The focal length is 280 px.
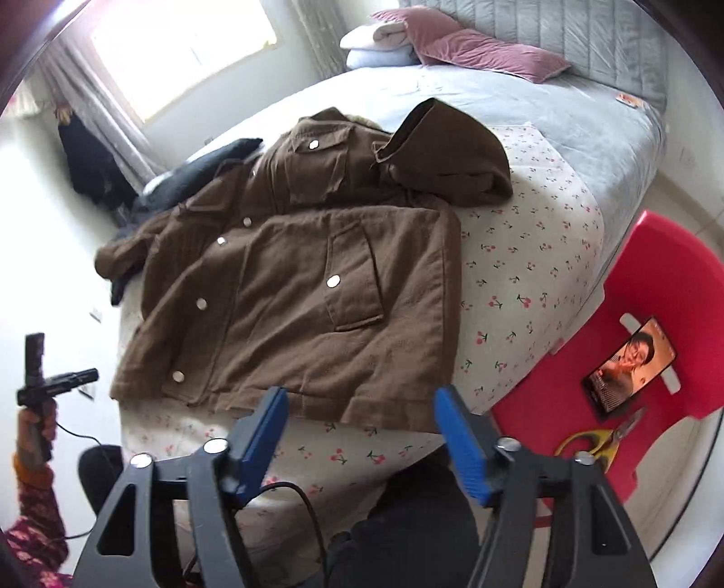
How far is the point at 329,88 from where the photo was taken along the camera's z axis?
101.2 centimetres

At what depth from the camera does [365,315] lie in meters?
0.260

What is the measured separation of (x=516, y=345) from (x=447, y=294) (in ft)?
0.356

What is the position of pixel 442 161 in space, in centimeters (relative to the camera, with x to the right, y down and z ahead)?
(9.6, -18.7, 28.5)

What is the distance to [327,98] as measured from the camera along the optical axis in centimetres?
88.6

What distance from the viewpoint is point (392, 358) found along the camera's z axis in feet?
0.747

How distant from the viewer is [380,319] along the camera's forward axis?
25.5 centimetres

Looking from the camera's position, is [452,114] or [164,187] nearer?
[452,114]

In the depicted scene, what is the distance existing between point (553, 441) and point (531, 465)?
1.110 ft

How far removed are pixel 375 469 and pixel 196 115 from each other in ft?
8.454

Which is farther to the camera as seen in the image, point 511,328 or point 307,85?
point 307,85

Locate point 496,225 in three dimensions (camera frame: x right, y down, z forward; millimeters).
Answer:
(183, -128, 337)

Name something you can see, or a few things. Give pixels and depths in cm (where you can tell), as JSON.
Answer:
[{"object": "dark garment", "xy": [204, 172], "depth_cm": 61.7}, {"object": "red plastic stool", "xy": [634, 326]}, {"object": "large brown hooded jacket", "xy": [290, 290]}, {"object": "phone", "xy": [629, 362]}, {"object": "cable", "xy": [314, 517]}, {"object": "cherry-print cloth", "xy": [534, 272], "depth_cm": 28.4}]

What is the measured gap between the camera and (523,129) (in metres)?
0.443

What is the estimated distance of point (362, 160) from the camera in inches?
14.22

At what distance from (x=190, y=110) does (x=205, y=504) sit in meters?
2.588

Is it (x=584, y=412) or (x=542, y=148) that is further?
(x=542, y=148)

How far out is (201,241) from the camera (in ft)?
1.334
